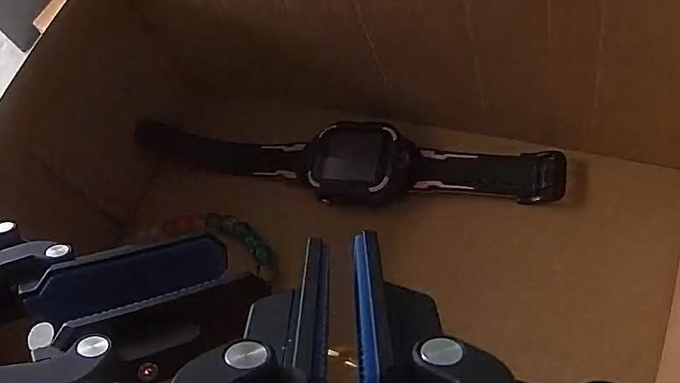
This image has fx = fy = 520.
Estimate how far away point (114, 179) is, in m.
0.279
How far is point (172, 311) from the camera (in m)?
0.113
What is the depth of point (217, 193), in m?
0.283
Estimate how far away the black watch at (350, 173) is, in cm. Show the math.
Real size ≈ 4.1 cm
Endpoints: (350, 122), (350, 203)
Size in the image = 203 - 122 = 81 px
Depth = focal length × real size / size in the image = 520 × 4.1 / 81 = 26.3 cm
